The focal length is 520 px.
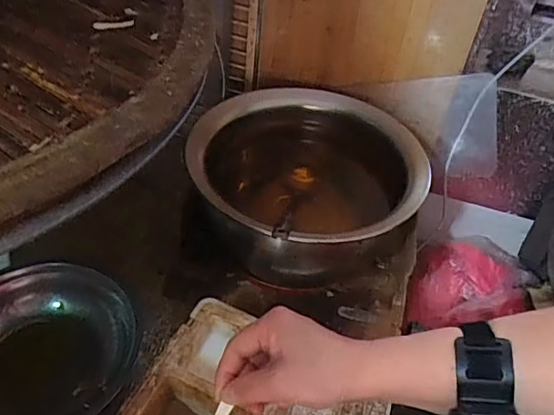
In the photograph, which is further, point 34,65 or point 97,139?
point 34,65

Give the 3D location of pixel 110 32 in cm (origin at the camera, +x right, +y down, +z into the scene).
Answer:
(-10.2, -10.7, 31.7)

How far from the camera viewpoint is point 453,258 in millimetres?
734

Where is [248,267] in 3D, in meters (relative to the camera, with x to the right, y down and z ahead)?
(-0.034, 0.070, 0.606)

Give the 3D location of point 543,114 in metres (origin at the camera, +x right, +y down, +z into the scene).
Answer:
(0.329, -0.115, 0.640)

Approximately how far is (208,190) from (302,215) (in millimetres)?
124

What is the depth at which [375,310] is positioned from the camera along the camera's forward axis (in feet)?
1.96

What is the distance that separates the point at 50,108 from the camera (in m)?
0.26

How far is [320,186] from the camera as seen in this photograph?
25.39 inches

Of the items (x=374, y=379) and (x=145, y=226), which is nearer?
(x=374, y=379)

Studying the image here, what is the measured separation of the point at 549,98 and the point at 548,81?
1.21 inches

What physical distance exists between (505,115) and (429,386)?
0.42 m

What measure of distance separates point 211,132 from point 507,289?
0.44 meters

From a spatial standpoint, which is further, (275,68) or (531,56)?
(275,68)

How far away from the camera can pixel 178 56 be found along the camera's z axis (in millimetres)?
303

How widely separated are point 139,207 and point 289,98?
232 mm

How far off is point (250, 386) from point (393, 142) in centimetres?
36.5

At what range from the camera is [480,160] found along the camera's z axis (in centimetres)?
69.6

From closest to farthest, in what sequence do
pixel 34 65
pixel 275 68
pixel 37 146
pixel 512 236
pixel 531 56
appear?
1. pixel 37 146
2. pixel 34 65
3. pixel 531 56
4. pixel 275 68
5. pixel 512 236

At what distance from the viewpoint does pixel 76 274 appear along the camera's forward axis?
0.55 metres

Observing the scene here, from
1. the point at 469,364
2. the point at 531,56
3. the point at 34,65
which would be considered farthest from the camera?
the point at 531,56

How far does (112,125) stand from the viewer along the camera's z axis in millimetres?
250

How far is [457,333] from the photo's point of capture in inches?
14.36
